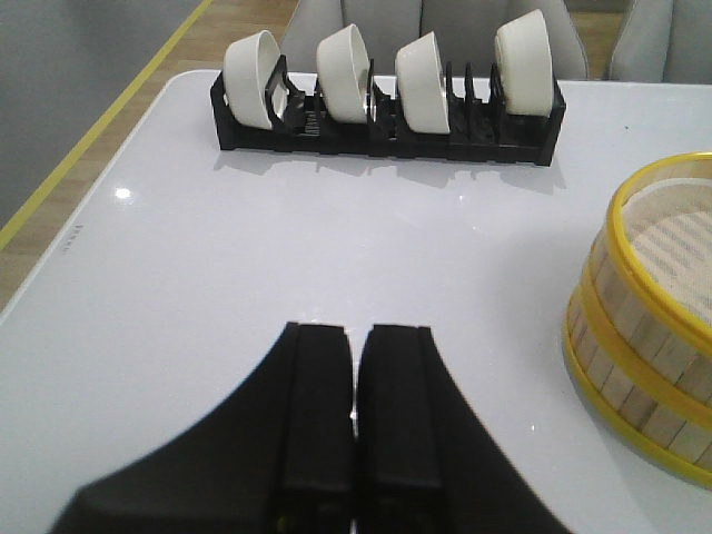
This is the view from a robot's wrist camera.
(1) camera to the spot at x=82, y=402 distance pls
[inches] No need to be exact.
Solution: It's about 16 inches away.
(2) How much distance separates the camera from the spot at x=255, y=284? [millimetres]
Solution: I'd say 507 millimetres.
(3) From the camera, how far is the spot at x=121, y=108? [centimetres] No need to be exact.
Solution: Roughly 233 centimetres.
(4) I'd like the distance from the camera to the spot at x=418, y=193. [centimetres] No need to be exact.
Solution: Somewhere near 61 centimetres.
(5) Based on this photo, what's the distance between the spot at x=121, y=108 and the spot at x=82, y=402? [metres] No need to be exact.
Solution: Just about 2.19 metres.
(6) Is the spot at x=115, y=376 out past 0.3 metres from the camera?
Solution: Yes.
